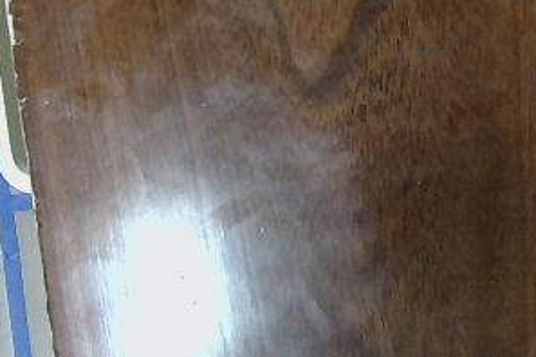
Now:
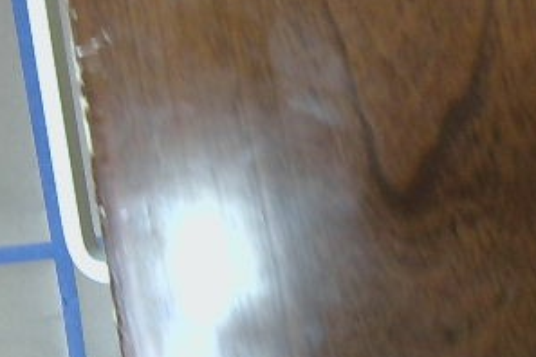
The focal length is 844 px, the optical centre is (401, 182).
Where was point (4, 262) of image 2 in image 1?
out of view
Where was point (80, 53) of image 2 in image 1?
out of view
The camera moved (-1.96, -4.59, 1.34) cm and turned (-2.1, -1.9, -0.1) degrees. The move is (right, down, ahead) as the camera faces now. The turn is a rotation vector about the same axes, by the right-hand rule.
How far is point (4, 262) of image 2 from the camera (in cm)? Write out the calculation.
Same point in image 1: out of view, so can't triangulate
Depth ≈ 50.8 cm
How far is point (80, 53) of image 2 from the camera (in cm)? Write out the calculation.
Same point in image 1: out of view, so can't triangulate
Depth ≈ 25.9 cm
